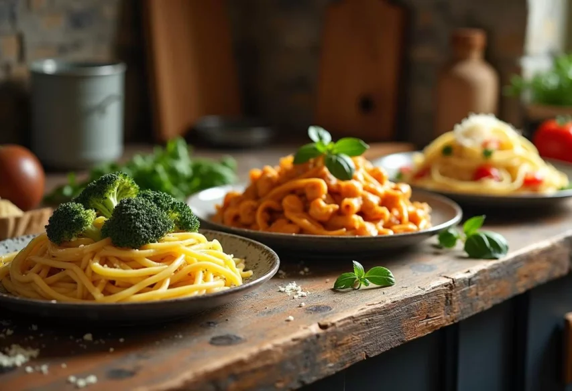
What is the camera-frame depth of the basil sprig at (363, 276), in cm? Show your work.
Edge pixels: (334, 283), (395, 280)
True size across the view ≈ 11.5 cm
Size in the image = sqrt((395 - 334)^2 + (283 - 280)^2) = 61 px
Focal length ≈ 790 px
Depth = focal length * true size / size in the image = 790 * 11.5 / 61 = 148.9 cm
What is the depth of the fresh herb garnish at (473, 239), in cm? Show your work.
Edge pixels: (437, 239), (506, 239)
True size across the view ≈ 15.2 cm
Size in the image = 506 - 437 = 69 px
Depth = focal length * true size / size in the image = 790 * 15.2 / 69 = 174.0 cm
